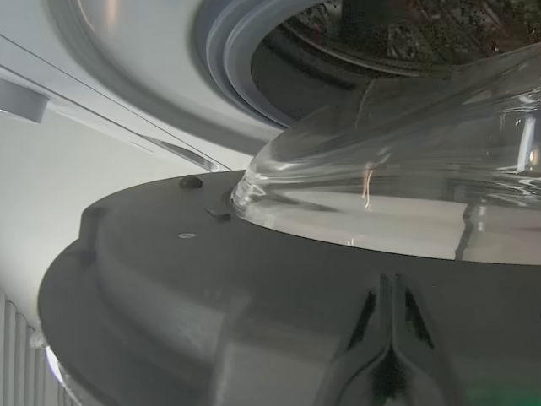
* **the spot at pixel [231, 128] depth (from camera):** 380 mm.
* **point-to-point distance the spot at pixel [109, 18]–the spot at pixel [252, 13]:** 66 mm.
* **which farther the spot at pixel [137, 81] vs the spot at pixel [28, 100]:** The spot at pixel [28, 100].
